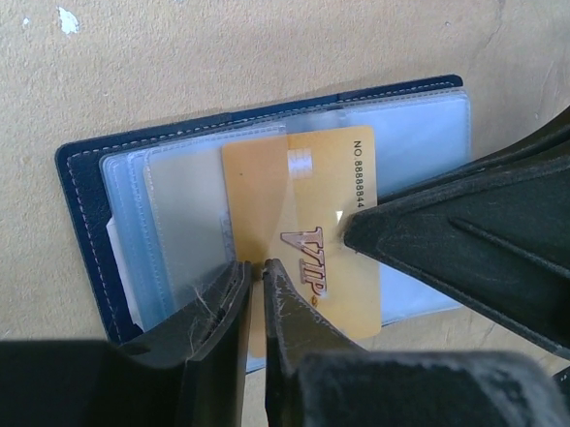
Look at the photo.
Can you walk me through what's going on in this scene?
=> An open navy card holder with clear plastic sleeves lies on a beige, slightly marked surface. A gold card with VIP lettering and a printed number rests on the sleeves, partly under clear plastic. Dark pointed gripper fingers come in from the bottom and the right, with their tips over the card.
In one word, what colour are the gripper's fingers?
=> Black
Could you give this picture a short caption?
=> Dark gripper fingers reach over a gold VIP card in an open navy card holder.
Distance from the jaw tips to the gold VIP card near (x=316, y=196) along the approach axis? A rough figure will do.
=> 20 mm
